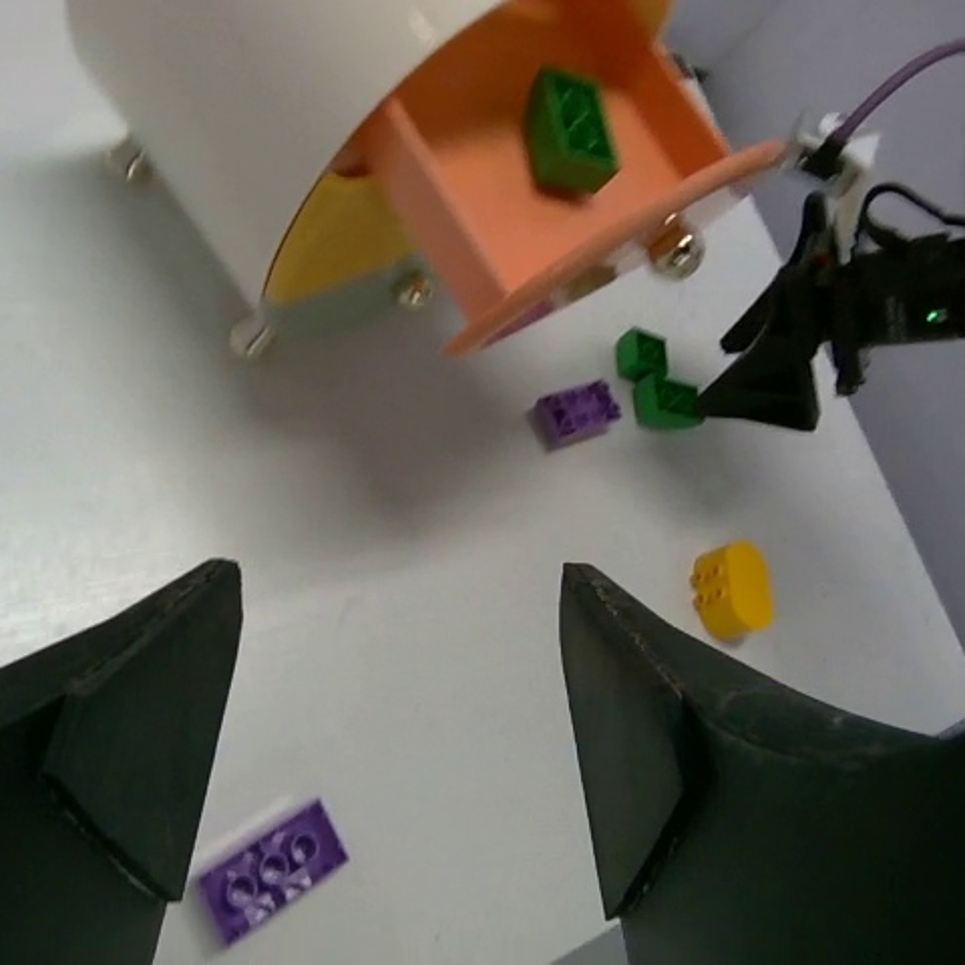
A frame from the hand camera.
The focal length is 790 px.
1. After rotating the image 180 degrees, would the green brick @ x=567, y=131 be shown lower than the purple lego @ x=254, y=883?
yes
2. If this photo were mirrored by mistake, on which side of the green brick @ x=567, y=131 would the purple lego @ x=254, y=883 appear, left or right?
right
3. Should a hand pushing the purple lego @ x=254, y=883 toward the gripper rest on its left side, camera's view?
yes
